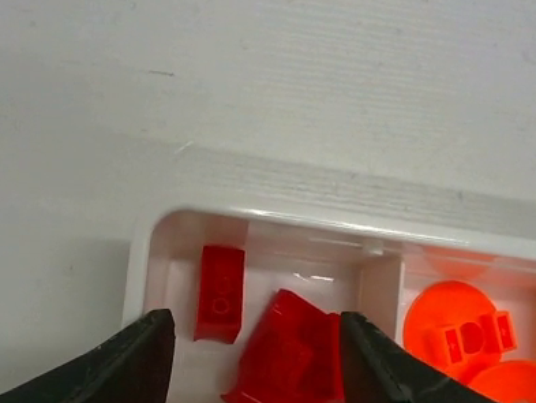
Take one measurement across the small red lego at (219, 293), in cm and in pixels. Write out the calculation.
Actual size ≈ 1.6 cm
Endpoints: (199, 292), (243, 296)
Size in the image = sqrt((243 - 199)^2 + (296 - 292)^2) = 44 px
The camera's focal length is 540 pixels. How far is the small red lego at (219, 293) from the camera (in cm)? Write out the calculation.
Depth = focal length * actual size / size in the image = 540 * 1.6 / 44 = 19.6 cm
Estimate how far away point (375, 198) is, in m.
0.233
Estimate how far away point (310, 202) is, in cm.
22.6
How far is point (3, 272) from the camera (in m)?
0.197
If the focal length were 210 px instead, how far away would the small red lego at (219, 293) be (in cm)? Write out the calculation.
Depth = focal length * actual size / size in the image = 210 * 1.6 / 44 = 7.6 cm
